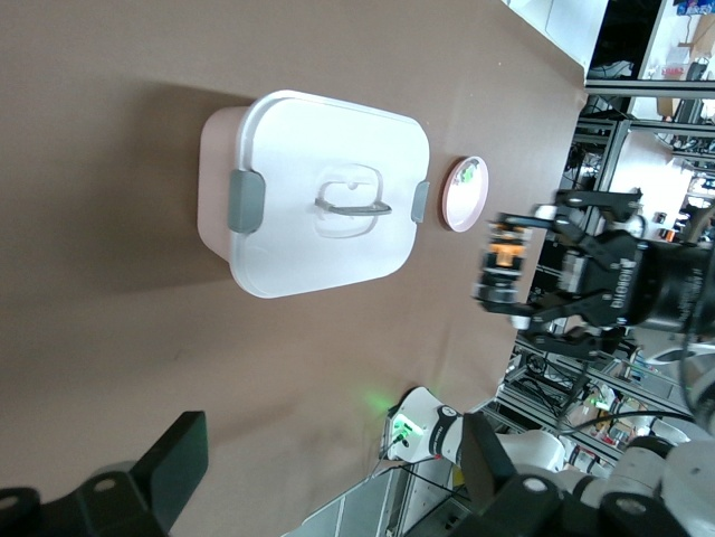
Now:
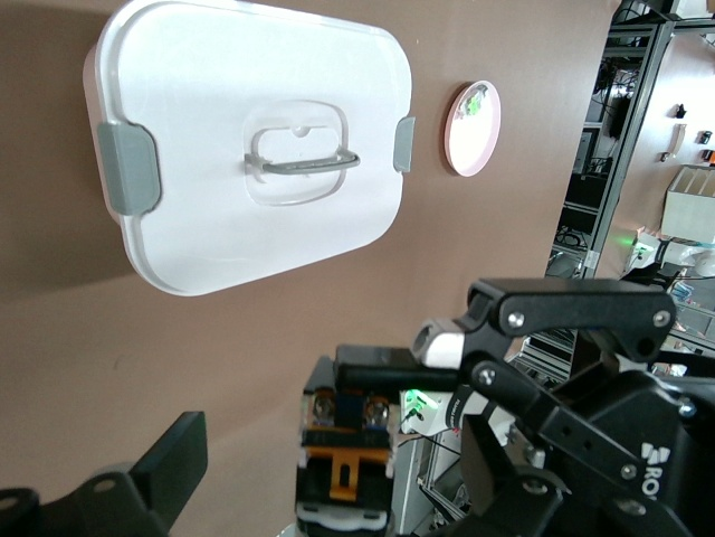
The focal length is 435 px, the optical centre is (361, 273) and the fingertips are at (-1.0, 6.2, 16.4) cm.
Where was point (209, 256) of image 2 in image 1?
[282, 269]
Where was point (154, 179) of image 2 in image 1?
[260, 210]
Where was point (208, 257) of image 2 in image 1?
[281, 270]
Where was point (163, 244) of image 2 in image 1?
[256, 255]
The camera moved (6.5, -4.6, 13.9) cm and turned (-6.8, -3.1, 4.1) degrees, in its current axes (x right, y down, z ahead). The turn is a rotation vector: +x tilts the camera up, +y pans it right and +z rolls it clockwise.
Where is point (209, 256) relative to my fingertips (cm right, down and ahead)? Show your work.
Match in image 1: (282, 269)
Lens distortion: small
Without the rotation = (282, 269) rotated by (6.8, 3.1, -4.1) degrees = (304, 222)
Disparity in x = 304 − 209 = 95 px
Pixels from centre = 304 − 361 = -57 px
Depth = (focal length × move right − pixels from centre × move ahead) / disparity = (435 × 6.5 − (-57) × 13.9) / 95 = (2827.5 − (-792.3)) / 95 = 3619.8 / 95 = 38.1 cm
Right of the camera = (x − centre x) × depth / focal length = (209 − 361) × 38.1 / 435 = -13.3 cm
Down from the camera = (y − centre y) × depth / focal length = (256 − 273) × 38.1 / 435 = -1.5 cm
From the fingertips = (right, down, depth) − fingertips = (-13.3, -1.5, 38.1) − (-1.0, 6.2, 16.4) = (-12.3, -7.7, 21.7) cm
Between the fingers? no
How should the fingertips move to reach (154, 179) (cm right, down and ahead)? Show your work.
Match in image 1: (260, 210)
Lens distortion: small
Without the rotation = (260, 210) rotated by (6.8, 3.1, -4.1) degrees = (276, 164)
Disparity in x = 276 − 154 = 122 px
Pixels from centre = 276 − 361 = -85 px
Depth = (focal length × move right − pixels from centre × move ahead) / disparity = (435 × 6.5 − (-85) × 13.9) / 122 = (2827.5 − (-1181.5)) / 122 = 4009 / 122 = 32.9 cm
Right of the camera = (x − centre x) × depth / focal length = (154 − 361) × 32.9 / 435 = -15.7 cm
Down from the camera = (y − centre y) × depth / focal length = (179 − 273) × 32.9 / 435 = -7.1 cm
From the fingertips = (right, down, depth) − fingertips = (-15.7, -7.1, 32.9) − (-1.0, 6.2, 16.4) = (-14.7, -13.3, 16.5) cm
Between the fingers? no
